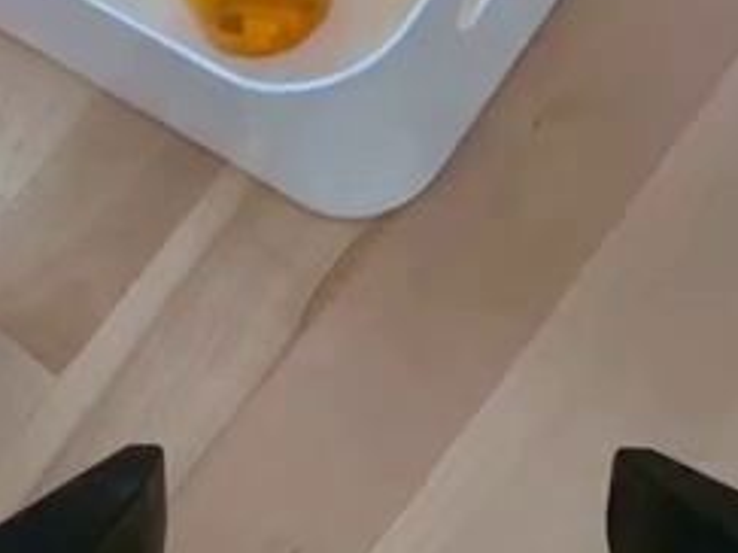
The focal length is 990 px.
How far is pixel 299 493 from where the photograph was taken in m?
0.24

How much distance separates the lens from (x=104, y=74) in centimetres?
26.0

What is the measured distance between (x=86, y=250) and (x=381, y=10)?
0.11 meters

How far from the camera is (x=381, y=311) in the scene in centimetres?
25.2

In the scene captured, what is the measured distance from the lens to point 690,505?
0.293ft

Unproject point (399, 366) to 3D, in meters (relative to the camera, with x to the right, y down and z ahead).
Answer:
(0.007, 0.023, 0.247)

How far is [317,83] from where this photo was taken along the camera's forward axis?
0.583 feet

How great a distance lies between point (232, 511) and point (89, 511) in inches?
6.21

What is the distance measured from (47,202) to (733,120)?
18.5 centimetres

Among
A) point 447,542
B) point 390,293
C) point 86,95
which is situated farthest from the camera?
point 86,95

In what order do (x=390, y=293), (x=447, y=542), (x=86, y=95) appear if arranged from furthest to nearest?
(x=86, y=95), (x=390, y=293), (x=447, y=542)

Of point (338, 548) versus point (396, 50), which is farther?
point (338, 548)

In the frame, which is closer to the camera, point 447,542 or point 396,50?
point 396,50

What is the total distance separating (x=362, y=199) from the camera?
0.25m

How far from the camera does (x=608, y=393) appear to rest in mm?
238

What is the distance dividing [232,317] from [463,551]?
8.4 centimetres

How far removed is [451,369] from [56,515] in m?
0.17

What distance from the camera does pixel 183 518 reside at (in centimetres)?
24.0

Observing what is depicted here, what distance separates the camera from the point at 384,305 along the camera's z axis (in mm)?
253

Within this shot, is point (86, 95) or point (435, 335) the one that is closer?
point (435, 335)

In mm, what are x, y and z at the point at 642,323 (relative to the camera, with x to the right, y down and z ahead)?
(65, 12, 242)

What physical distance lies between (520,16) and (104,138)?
0.12 meters

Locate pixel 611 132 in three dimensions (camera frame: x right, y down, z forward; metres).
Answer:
(0.062, -0.037, 0.261)
